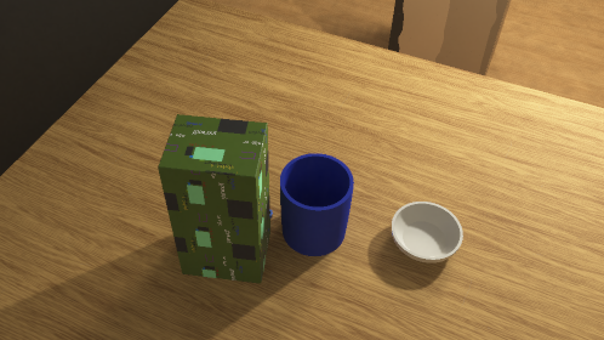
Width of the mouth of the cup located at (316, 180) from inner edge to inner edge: 0.082 meters
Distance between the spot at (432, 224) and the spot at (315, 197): 0.164 meters
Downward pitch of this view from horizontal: 49°
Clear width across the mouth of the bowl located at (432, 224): 0.086 meters
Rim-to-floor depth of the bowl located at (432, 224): 0.022 meters
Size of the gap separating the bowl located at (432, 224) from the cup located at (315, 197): 0.058 meters
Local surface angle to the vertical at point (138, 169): 90°
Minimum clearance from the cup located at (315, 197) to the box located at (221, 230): 0.013 meters
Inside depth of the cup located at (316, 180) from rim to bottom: 0.103 meters
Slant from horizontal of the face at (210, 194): 90°
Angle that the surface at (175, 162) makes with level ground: 1°
